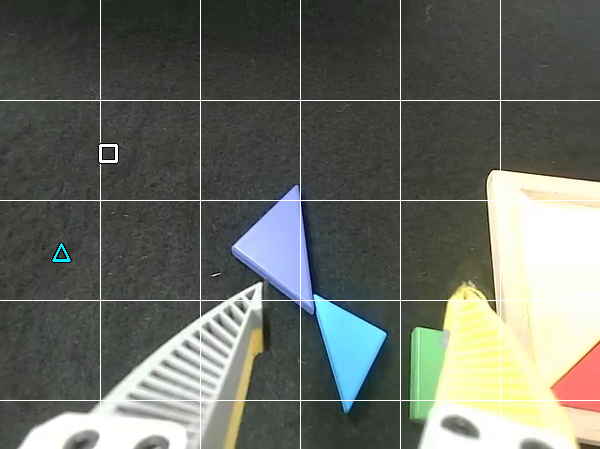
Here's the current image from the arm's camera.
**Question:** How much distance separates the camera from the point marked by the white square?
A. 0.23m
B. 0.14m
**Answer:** A.

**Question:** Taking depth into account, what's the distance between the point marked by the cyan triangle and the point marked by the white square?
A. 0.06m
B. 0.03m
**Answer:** A.

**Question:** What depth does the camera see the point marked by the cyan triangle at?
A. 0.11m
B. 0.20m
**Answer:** B.

